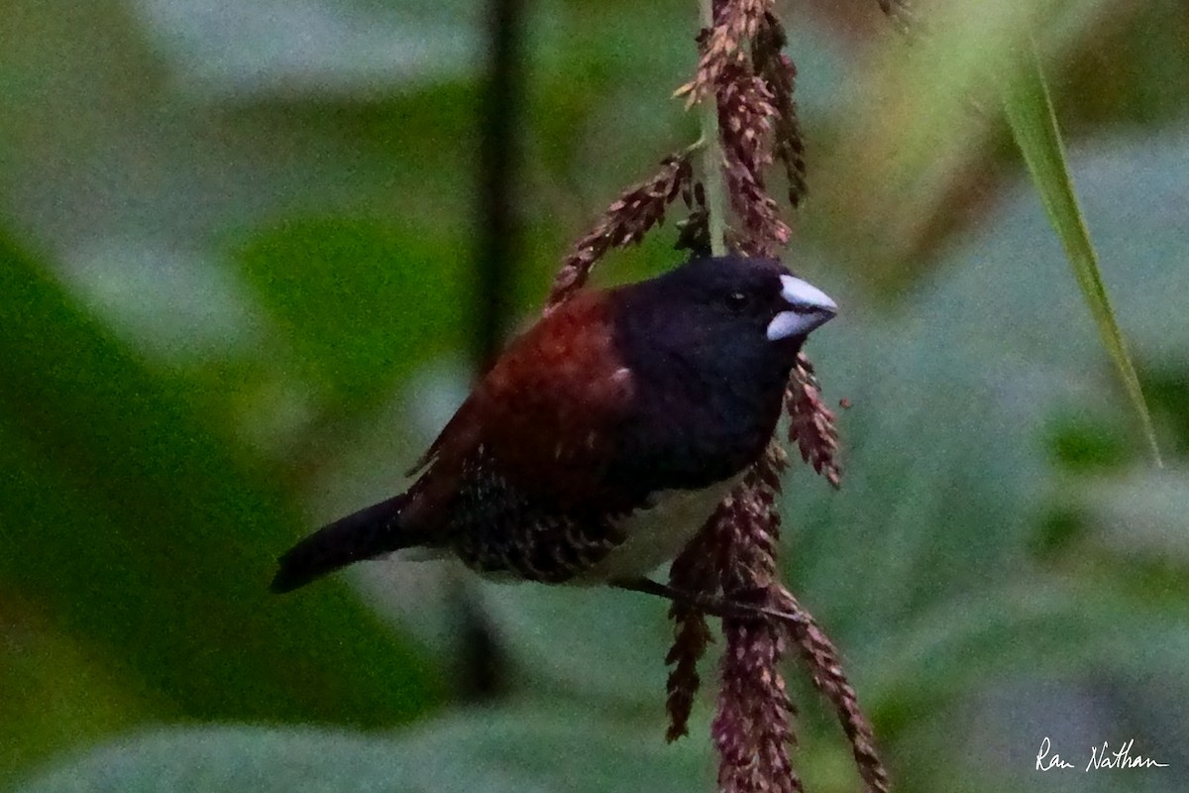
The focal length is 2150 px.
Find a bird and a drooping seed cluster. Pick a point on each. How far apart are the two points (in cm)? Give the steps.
Bird: pixel (594, 431), depth ≈ 35.8 cm
Drooping seed cluster: pixel (622, 225), depth ≈ 31.6 cm
Offset across the image ≈ 3.1 cm
Depth offset = 35.8 - 31.6 = 4.2 cm
Distance = √(offset across the image² + depth offset²) = √(3.1² + 4.2²) = 5.2 cm
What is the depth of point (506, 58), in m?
0.463
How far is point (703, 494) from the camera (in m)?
0.346
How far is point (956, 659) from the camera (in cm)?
38.6
